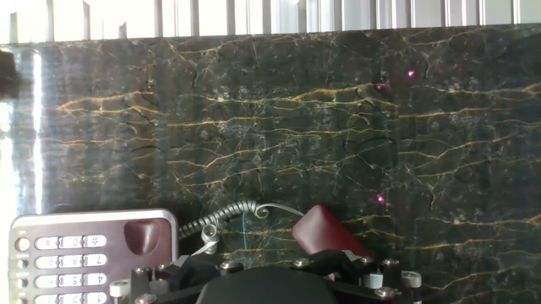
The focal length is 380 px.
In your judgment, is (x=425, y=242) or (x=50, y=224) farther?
(x=425, y=242)

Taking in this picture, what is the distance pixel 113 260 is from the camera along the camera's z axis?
1.215 ft

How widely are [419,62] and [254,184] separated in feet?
0.740

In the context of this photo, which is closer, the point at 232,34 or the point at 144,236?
the point at 144,236

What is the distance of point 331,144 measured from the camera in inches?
16.54

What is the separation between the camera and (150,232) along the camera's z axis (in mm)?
374

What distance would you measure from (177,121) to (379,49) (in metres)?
0.234

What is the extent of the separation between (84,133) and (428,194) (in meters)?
0.382

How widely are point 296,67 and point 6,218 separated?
1.163ft

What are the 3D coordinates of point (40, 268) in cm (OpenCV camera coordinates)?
(-22.3, 11.5, 36.9)

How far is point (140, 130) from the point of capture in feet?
1.366

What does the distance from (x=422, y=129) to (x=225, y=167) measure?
0.221 meters

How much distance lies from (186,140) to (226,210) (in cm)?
8.8

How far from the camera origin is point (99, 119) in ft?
1.363

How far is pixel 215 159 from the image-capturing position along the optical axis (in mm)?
418

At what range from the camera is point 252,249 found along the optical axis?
0.419 m

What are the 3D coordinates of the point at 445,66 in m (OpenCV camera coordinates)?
(0.189, -0.090, 0.422)

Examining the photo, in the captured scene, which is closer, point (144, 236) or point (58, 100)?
point (144, 236)

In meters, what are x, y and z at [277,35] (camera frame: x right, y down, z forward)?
(0.005, -0.125, 0.420)

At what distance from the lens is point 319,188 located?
42.0 cm

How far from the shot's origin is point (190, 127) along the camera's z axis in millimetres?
417
